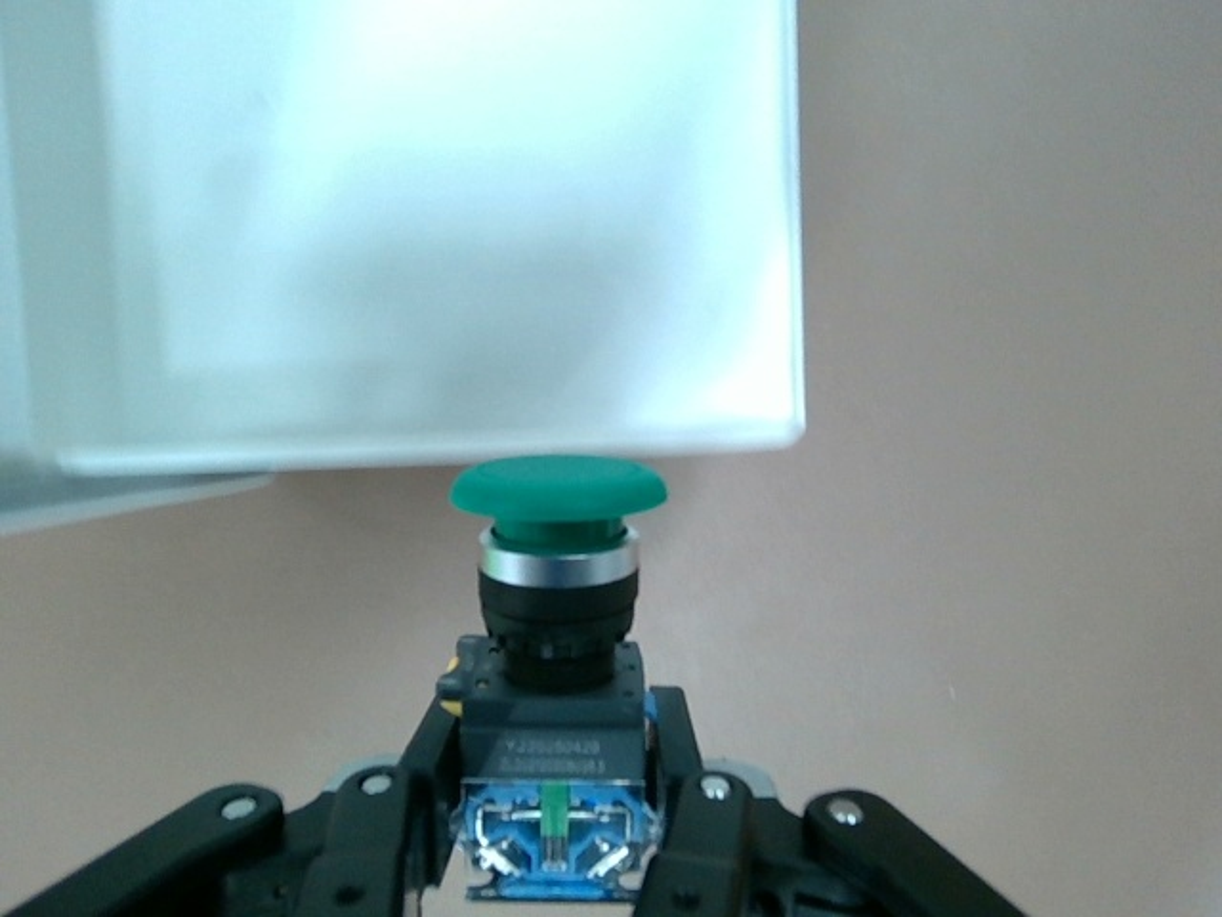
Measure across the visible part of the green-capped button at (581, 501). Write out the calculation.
True size ≈ 3.4 cm
Endpoints: (463, 510), (665, 496)
Size in the image = √((665 - 463)² + (510 - 496)²) = 202 px
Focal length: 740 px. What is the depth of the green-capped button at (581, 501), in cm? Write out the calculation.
Depth = focal length × true size / size in the image = 740 × 3.4 / 202 = 12.5 cm
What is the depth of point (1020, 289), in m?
0.339
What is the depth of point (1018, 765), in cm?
34.7
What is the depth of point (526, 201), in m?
0.270
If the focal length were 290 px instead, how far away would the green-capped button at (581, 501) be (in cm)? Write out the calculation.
Depth = focal length × true size / size in the image = 290 × 3.4 / 202 = 4.9 cm
